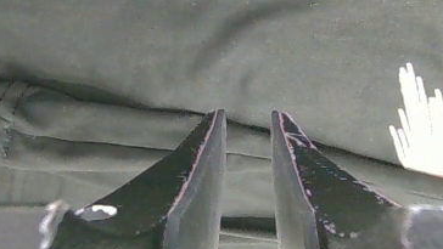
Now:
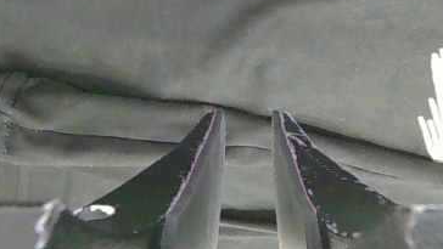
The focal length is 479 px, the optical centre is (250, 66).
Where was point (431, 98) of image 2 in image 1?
[400, 109]
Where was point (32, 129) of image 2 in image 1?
[30, 135]
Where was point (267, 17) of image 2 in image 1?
[249, 34]
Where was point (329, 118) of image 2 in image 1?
[307, 127]
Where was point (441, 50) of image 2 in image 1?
[407, 64]
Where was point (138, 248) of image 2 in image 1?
on the gripper
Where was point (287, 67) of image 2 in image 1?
[268, 79]
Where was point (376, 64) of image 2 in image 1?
[349, 78]
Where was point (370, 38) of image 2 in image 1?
[343, 53]
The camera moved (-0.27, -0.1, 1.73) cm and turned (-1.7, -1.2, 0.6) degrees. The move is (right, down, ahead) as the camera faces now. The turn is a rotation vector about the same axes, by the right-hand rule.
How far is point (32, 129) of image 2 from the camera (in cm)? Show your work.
Same point in image 1: (30, 135)
Lens distortion: small
Corrected for the turn = (30, 135) rotated by (1.7, 1.2, -0.6) degrees = (44, 122)
Shift in x = 44 − 32 = 12 px
Pixels from centre = 44 − 250 = -206 px
Depth = (focal length × move right − pixels from centre × move ahead) / shift = (479 × (-0.27) − (-206) × 1.73) / 12 = (-129.33 − (-356.38)) / 12 = 227.05 / 12 = 18.9 cm
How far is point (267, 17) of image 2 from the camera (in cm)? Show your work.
Same point in image 1: (249, 34)
Lens distortion: small
Corrected for the turn = (249, 34) rotated by (1.7, 1.2, -0.6) degrees = (259, 20)
Shift in x = 259 − 267 = -8 px, too small to triangulate
Depth by eye ≈ 17.4 cm
